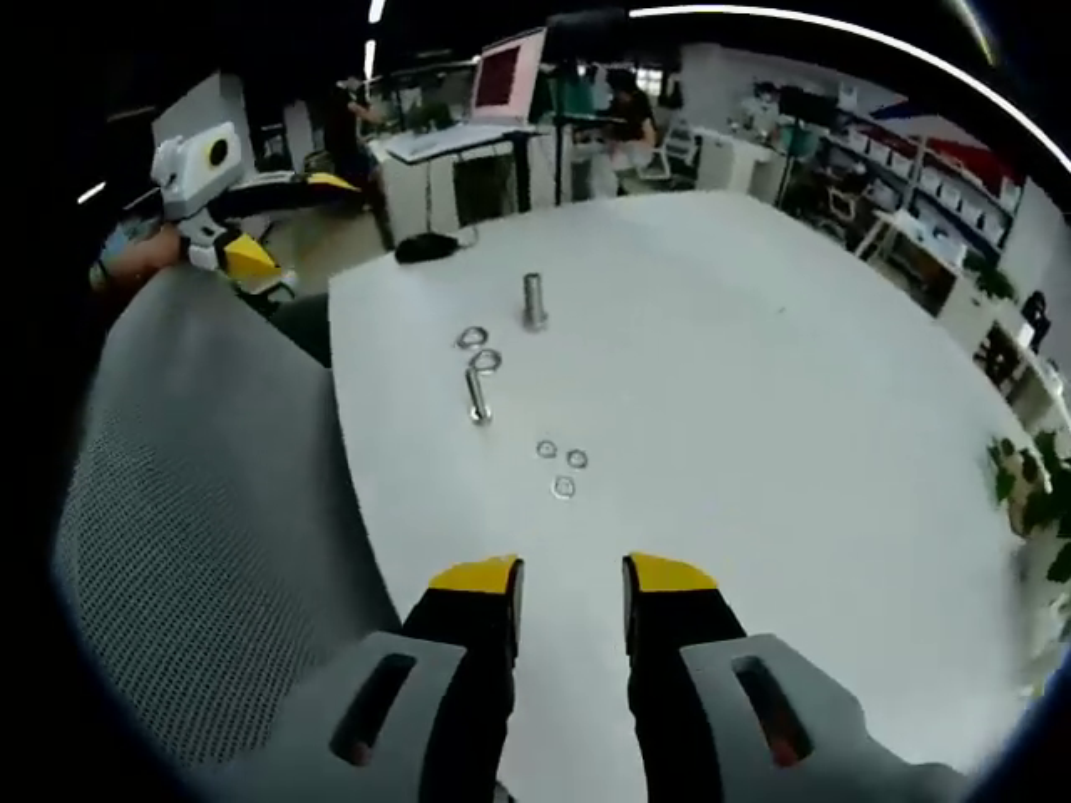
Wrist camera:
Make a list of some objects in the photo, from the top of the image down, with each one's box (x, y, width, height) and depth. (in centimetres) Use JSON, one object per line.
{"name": "green potted plant", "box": [407, 100, 47, 34], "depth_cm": 222.8}
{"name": "white office chair", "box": [639, 119, 59, 62], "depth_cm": 280.1}
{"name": "white desk", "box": [691, 125, 96, 79], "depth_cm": 241.9}
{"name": "white desk", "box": [368, 130, 203, 111], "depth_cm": 171.3}
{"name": "white desk", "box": [330, 192, 696, 609], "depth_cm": 34.7}
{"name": "silver metal bolt", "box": [524, 273, 23, 58], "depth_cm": 37.8}
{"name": "small metal nut", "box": [455, 326, 34, 24], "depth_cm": 39.0}
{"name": "small metal nut", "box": [469, 348, 33, 27], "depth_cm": 36.3}
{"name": "silver metal bolt", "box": [465, 368, 27, 57], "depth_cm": 30.9}
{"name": "small metal nut", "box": [551, 475, 25, 25], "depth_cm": 27.1}

